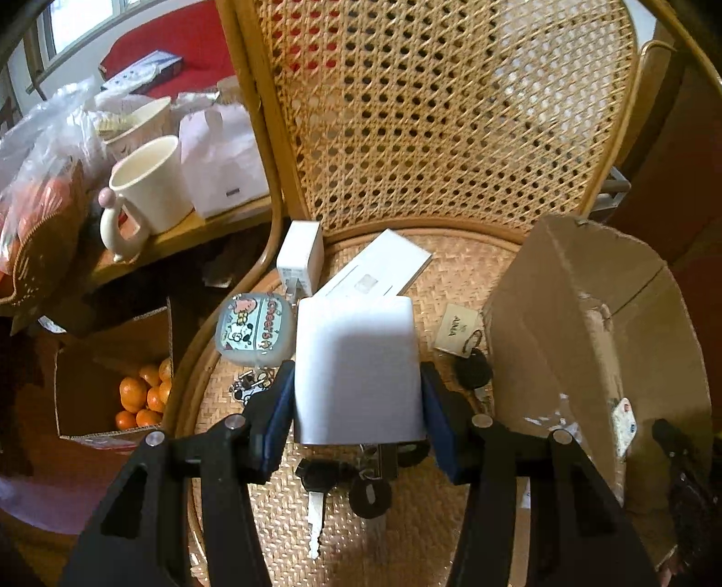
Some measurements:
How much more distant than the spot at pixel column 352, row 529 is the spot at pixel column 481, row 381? about 5.6 cm
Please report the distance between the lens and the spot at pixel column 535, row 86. about 15.9 cm
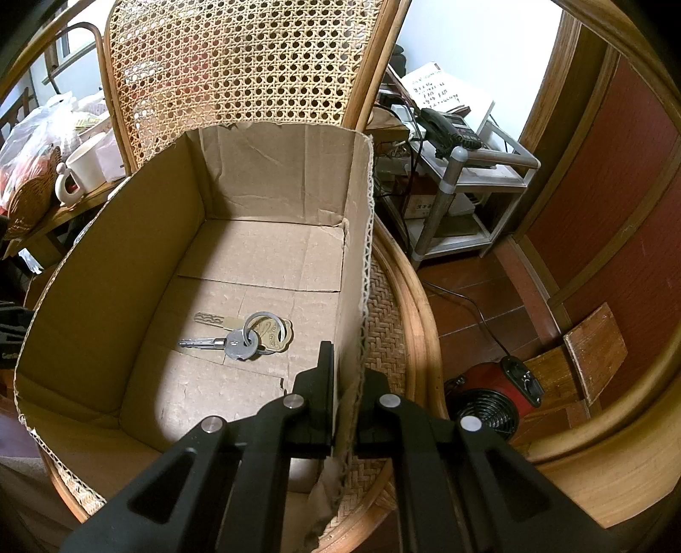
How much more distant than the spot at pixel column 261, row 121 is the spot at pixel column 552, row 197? about 49.7 cm
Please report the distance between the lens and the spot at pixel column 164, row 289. about 19.3 cm
